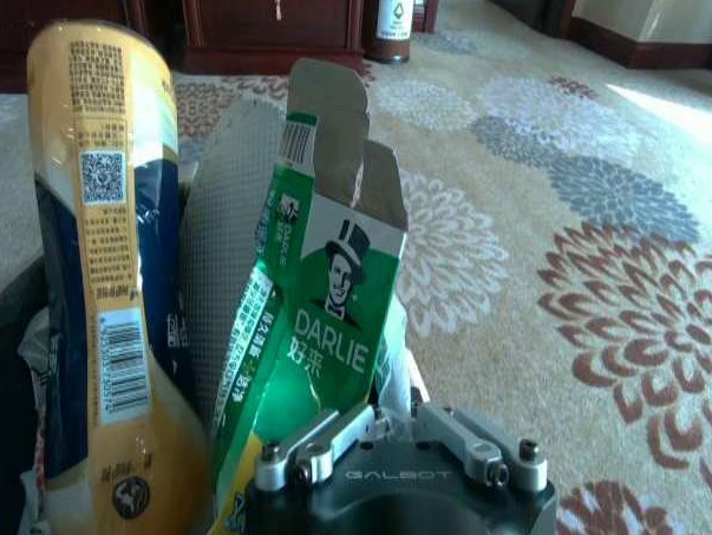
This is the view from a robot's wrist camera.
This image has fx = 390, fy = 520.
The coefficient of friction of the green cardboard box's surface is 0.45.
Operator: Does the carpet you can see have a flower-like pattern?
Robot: Yes, it does.
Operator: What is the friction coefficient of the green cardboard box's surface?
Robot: The green cardboard box's surface has a friction coefficient of 0.45.
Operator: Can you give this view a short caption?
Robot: Gripper near discarded packaging on patterned carpet
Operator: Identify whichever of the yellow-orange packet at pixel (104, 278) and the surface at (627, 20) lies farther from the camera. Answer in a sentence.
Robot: The surface at (627, 20) lies farther out.
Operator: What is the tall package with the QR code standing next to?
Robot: It is next to an opened green and white DARLIE box.
